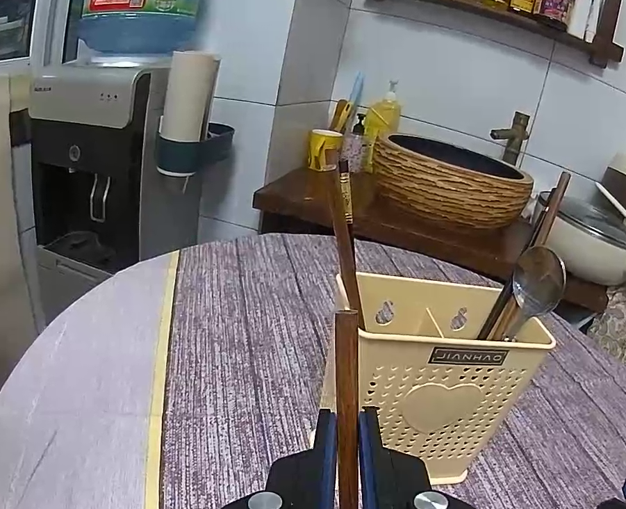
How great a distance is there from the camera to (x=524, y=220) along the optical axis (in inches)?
41.85

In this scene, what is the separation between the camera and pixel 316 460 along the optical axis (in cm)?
8.6

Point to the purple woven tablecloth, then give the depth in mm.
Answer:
(243, 347), 432 mm

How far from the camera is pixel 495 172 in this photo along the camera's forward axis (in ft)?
3.435

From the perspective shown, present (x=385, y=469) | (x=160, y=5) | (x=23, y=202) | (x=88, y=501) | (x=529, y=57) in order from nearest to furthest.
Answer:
(x=385, y=469) → (x=88, y=501) → (x=160, y=5) → (x=23, y=202) → (x=529, y=57)

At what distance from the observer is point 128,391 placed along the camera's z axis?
0.347m

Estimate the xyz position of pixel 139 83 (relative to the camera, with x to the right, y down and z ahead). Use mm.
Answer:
(-306, -307, 665)

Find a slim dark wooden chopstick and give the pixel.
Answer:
(346, 402)

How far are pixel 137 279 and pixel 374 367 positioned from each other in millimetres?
383

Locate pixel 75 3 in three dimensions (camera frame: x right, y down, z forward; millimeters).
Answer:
(-568, -613, 769)

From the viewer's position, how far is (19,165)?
78.2 cm

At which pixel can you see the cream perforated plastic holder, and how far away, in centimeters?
(441, 396), 25.1 centimeters

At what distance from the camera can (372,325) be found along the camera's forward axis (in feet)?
0.978

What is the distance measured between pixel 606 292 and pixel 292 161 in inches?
32.14

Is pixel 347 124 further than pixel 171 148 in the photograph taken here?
Yes

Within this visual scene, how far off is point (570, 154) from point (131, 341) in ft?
3.957

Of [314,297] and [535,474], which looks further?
[314,297]

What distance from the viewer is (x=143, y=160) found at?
755 millimetres

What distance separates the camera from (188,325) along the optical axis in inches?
17.71

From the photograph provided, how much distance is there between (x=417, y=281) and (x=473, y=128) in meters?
1.005
